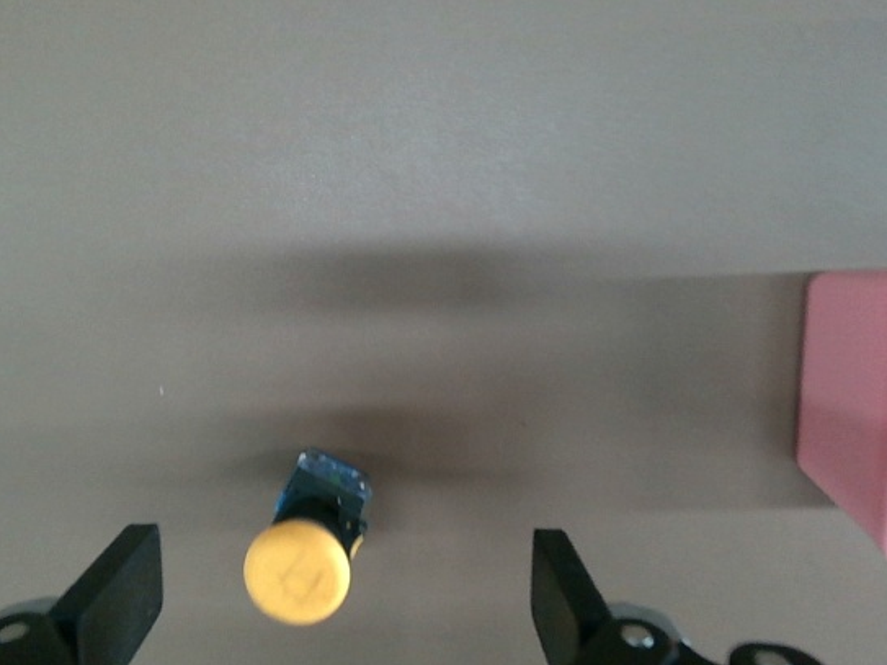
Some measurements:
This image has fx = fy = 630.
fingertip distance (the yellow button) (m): 0.072
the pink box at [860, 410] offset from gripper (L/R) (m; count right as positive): 0.191
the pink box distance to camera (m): 0.242
